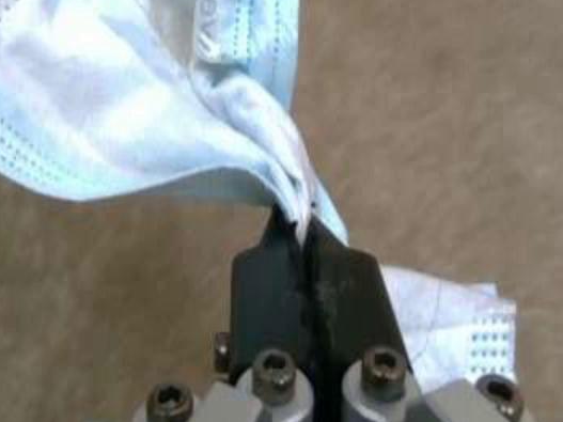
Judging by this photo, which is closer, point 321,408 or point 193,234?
point 321,408

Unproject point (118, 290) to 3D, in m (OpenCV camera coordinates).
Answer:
(-0.063, 0.023, 0.196)

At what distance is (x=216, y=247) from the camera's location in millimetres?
221

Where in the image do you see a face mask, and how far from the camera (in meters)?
(130,68), 0.131 meters

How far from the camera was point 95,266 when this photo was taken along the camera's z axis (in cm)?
19.8

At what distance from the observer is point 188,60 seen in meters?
0.14

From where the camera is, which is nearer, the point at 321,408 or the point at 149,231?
the point at 321,408

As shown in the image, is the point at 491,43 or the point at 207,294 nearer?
the point at 207,294

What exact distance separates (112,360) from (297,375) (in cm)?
11.0

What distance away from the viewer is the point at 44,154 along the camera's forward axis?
0.13 m

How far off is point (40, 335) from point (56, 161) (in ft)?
0.24

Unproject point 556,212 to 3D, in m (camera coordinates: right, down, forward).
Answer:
(0.151, 0.001, 0.296)

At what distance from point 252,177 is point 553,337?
0.19 m

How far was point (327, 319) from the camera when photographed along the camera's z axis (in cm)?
10.7

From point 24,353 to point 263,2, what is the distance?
12.0 centimetres

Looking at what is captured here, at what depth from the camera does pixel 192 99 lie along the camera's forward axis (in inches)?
5.28

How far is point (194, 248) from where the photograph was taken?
216 mm

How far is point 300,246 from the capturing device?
0.428 ft
